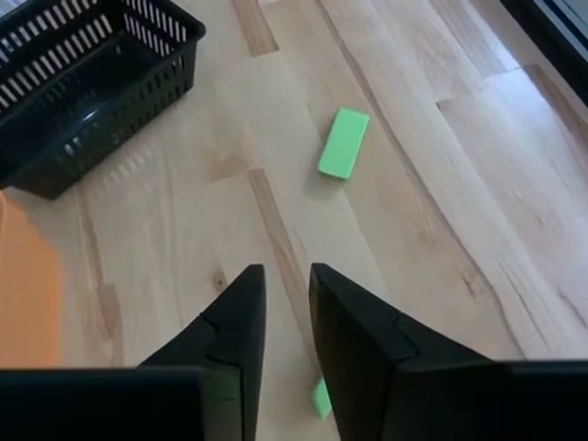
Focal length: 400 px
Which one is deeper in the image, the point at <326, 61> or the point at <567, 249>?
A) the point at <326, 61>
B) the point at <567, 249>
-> A
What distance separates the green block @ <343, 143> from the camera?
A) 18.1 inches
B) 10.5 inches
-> B
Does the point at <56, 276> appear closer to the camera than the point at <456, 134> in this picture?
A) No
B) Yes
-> B
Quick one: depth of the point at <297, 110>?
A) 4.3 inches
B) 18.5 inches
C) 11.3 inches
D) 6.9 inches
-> C
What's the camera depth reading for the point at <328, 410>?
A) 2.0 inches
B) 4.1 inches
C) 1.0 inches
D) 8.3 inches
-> D
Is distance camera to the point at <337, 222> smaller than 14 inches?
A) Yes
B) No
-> A
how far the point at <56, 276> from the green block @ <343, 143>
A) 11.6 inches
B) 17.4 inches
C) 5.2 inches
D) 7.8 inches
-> D
